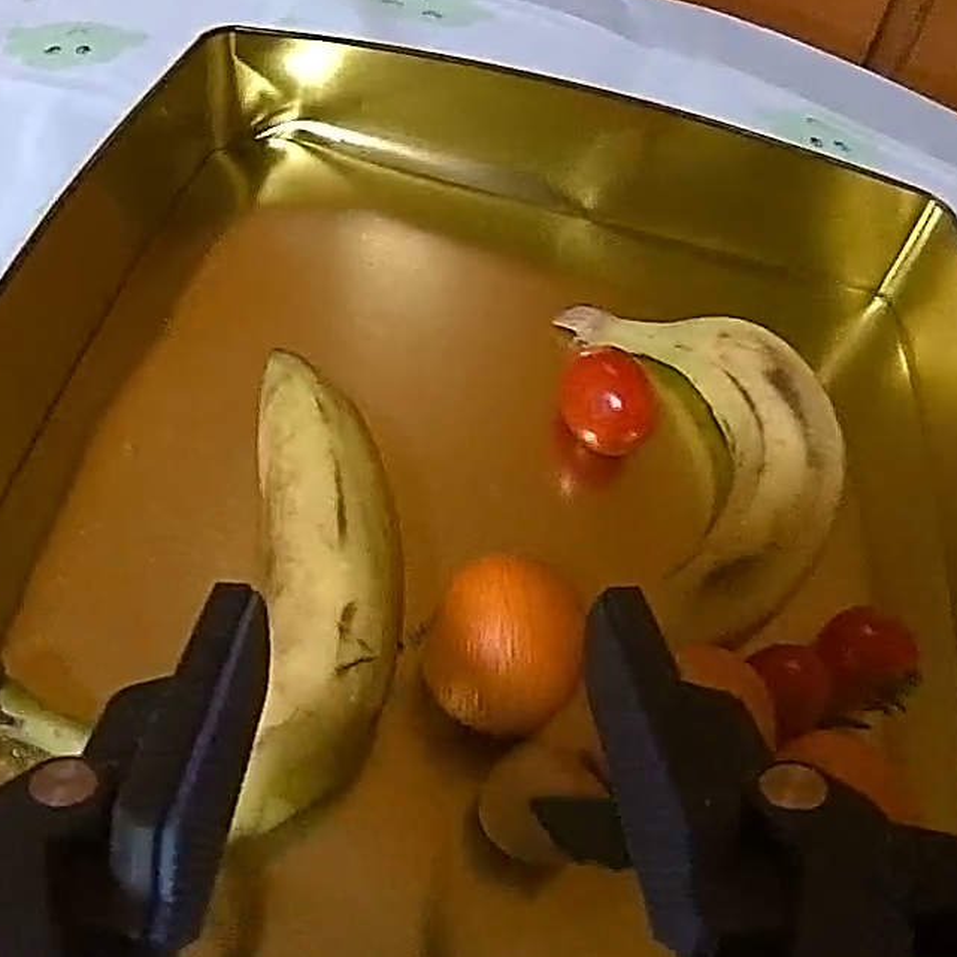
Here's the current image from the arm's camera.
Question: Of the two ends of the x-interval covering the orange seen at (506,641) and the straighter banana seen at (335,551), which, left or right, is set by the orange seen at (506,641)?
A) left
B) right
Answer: B

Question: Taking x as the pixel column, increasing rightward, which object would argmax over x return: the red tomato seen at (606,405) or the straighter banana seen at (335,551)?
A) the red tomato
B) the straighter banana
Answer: A

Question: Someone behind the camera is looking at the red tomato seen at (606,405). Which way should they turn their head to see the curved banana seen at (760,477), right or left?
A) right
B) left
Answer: A

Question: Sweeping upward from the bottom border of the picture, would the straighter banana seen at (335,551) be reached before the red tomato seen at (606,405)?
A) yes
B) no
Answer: A

